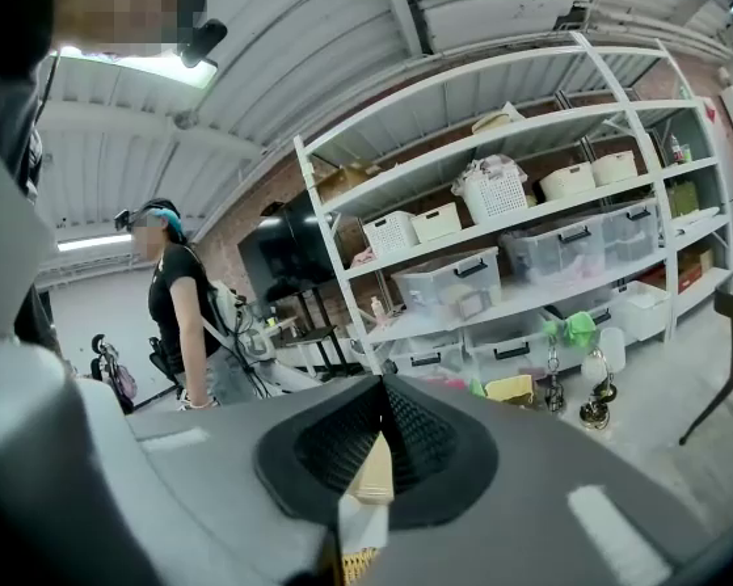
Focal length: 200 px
The point at (565, 282): more than 320 mm from the lens or not? Write 1 for yes and 0 for no.
1
The point at (513, 244): more than 500 mm from the lens or not? Write 1 for yes and 0 for no.
1
The point at (220, 175): more than 1000 mm from the lens or not? Write 1 for yes and 0 for no.
1
